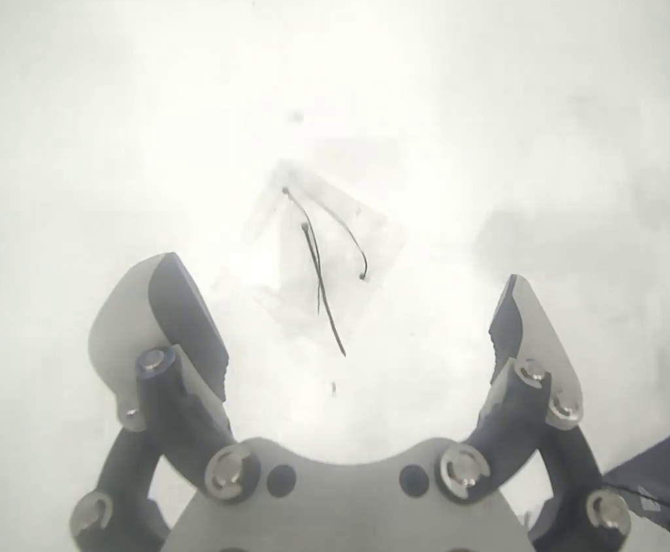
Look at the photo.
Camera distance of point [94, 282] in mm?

233 mm, roughly.

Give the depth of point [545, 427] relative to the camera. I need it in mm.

Approximately 75 mm.

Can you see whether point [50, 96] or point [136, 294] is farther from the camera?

Point [50, 96] is deeper.

